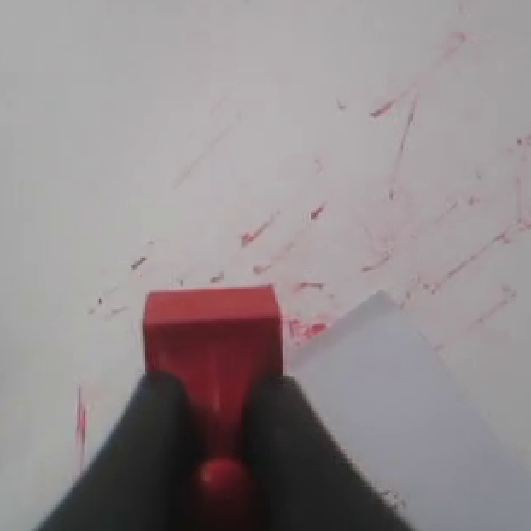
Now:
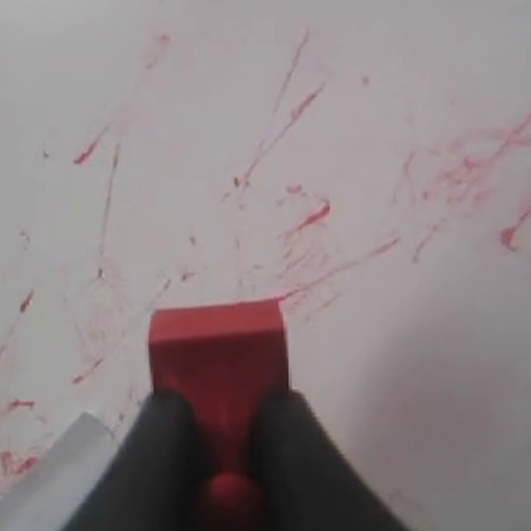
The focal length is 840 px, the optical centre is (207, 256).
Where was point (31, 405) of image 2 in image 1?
[320, 286]
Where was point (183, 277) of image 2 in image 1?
[470, 201]
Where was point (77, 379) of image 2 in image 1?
[366, 269]
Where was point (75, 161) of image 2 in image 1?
[371, 114]
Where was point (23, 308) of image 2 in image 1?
[313, 216]
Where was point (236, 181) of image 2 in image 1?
[519, 141]
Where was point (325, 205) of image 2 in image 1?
out of view
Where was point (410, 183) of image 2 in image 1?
out of view
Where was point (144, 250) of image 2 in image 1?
[435, 181]
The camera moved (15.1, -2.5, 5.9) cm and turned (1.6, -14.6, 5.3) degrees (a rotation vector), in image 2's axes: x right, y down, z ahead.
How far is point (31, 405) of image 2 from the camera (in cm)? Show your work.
In image 1: (320, 286)
Lens distortion: small
Without the rotation = (320, 286) rotated by (-1.6, 14.6, -5.3) degrees = (555, 291)
Disparity in x = 555 − 31 = 524 px
Pixels from centre = 555 − 207 = 348 px
Depth = (focal length × move right − pixels from centre × move ahead) ÷ disparity = (840 × 15.1 − 348 × 5.9) ÷ 524 = (12684 − 2053.2) ÷ 524 = 10630.8 ÷ 524 = 20.3 cm
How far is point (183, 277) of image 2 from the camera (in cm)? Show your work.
In image 1: (470, 201)
Lens distortion: small
Without the rotation = (470, 201) rotated by (-1.6, 14.6, -5.3) degrees = (724, 182)
Disparity in x = 724 − 183 = 541 px
Pixels from centre = 724 − 207 = 517 px
Depth = (focal length × move right − pixels from centre × move ahead) ÷ disparity = (840 × 15.1 − 517 × 5.9) ÷ 541 = (12684 − 3050.3) ÷ 541 = 9633.7 ÷ 541 = 17.8 cm
